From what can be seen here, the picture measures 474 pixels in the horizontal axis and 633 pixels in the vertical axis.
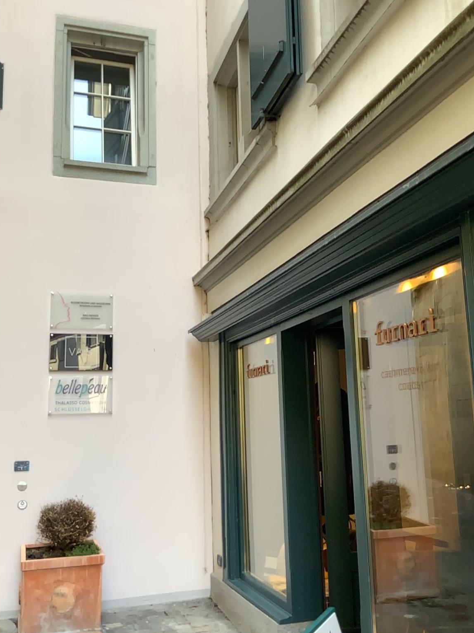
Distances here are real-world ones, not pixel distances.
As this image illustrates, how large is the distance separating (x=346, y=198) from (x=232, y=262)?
73.0 inches

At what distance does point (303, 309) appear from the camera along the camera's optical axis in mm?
3751

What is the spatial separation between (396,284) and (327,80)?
1.20m

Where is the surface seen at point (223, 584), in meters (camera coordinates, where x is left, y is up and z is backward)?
(0.10, -1.97, -4.86)

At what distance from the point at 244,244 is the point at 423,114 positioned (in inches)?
79.1

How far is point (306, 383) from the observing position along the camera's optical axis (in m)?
4.23

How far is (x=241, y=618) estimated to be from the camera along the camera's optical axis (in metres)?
4.47

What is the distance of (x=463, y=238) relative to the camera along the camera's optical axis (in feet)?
7.57

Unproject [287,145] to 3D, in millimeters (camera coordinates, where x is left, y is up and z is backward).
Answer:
(-310, 1041, -4003)

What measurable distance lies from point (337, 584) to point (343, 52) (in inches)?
102

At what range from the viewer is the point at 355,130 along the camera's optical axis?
9.29 feet

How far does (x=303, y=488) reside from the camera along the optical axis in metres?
4.09

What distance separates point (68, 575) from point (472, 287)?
139 inches

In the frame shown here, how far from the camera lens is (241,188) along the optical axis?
493 centimetres

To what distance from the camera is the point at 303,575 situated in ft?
13.2

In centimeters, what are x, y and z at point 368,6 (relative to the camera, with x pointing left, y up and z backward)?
(-58, 138, -292)

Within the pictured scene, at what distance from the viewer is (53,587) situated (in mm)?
4495
